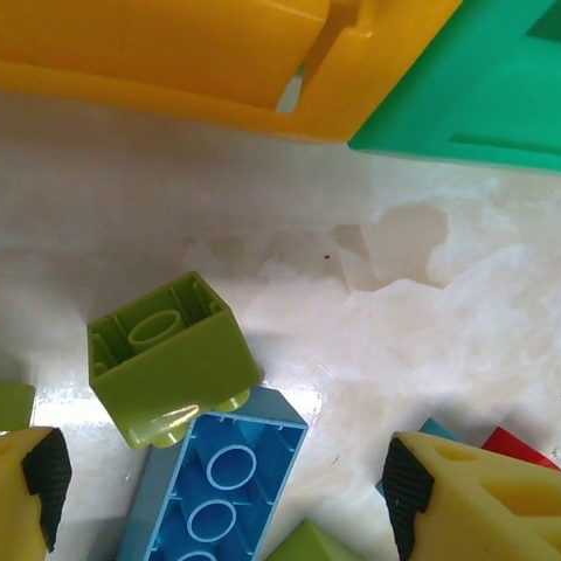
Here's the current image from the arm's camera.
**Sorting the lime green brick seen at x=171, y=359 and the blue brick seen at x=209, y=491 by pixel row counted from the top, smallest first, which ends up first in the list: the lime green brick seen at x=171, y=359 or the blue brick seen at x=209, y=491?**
The lime green brick.

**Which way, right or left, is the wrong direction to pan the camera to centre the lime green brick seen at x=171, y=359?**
Right.

